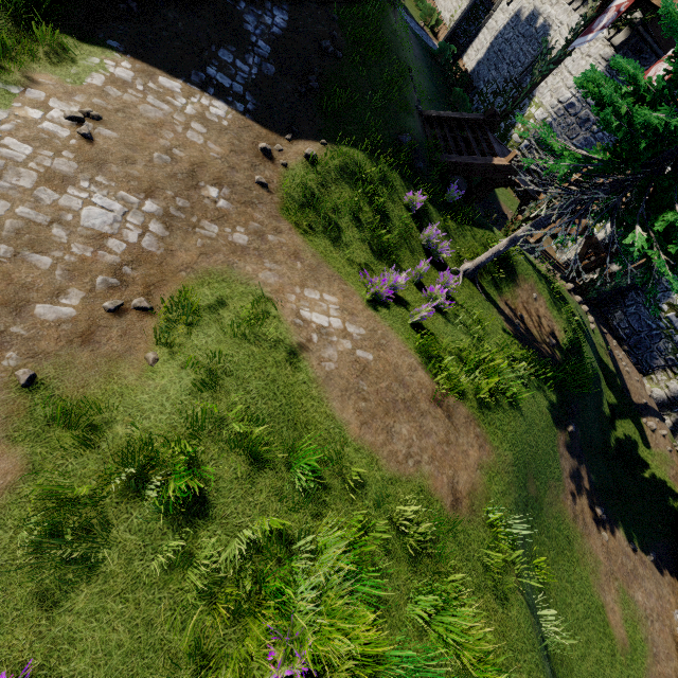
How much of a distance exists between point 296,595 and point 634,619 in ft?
31.8

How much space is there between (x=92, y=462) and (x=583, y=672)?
380 inches

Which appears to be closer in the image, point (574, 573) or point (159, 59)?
point (159, 59)

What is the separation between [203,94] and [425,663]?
1046cm

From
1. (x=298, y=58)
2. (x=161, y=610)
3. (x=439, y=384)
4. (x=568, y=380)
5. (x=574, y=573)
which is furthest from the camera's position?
(x=568, y=380)

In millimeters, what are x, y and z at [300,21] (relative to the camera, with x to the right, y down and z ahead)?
(-1036, -8504, 9086)

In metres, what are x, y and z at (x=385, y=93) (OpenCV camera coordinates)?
(1.37, -7.31, 10.10)

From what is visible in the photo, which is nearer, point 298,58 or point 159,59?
point 159,59

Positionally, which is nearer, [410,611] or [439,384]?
[410,611]

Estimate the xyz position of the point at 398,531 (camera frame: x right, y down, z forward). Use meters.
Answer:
(0.83, 2.67, 4.70)

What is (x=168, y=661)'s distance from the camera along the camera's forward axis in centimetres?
328

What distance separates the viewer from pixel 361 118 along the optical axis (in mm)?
9312

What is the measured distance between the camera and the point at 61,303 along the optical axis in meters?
4.53

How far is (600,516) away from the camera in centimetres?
937

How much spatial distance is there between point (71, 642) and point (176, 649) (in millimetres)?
920

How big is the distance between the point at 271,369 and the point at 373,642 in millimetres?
3579

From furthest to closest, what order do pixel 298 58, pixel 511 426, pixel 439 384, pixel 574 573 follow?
pixel 298 58 → pixel 574 573 → pixel 511 426 → pixel 439 384

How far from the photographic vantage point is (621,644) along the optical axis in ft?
25.2

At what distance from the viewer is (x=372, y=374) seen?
596 cm

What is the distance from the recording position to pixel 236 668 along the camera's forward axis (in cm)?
326

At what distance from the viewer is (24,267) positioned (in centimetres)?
446

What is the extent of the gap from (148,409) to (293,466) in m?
1.97

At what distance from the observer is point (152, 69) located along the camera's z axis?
6.91 meters
